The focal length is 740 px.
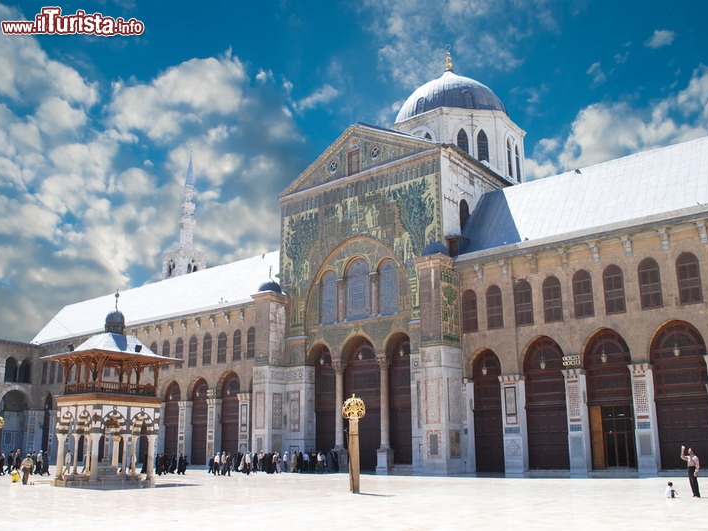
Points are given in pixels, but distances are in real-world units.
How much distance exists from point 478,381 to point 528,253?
222 inches

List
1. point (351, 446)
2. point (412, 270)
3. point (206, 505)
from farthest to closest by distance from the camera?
point (412, 270) > point (351, 446) > point (206, 505)

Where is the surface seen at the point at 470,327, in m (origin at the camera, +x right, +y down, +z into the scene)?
(4.80, 2.55, 30.42)

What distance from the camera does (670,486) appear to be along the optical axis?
1625 cm

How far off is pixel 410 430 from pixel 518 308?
721 centimetres

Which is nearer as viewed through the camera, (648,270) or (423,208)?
(648,270)

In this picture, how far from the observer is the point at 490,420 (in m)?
29.9

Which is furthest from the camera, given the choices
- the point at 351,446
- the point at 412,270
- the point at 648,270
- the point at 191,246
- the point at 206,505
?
the point at 191,246

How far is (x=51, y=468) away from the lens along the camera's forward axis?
140 ft

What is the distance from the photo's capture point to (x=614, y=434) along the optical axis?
88.1 ft

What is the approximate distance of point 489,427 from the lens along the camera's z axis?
2989 cm

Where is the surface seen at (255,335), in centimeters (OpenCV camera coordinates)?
(-495, 351, 3709)

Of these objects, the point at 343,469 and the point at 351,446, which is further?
the point at 343,469

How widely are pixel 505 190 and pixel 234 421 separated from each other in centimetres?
1859

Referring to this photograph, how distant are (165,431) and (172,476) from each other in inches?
480

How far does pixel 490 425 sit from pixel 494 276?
6.03 m

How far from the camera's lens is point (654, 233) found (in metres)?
26.1

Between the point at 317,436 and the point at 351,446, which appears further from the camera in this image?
the point at 317,436

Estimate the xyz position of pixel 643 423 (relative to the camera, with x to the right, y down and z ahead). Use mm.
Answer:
(9998, 5456, 25516)

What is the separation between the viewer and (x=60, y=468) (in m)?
26.7

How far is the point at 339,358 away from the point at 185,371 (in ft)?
41.4

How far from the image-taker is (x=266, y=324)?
35.9 metres

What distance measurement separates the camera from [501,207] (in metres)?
33.8
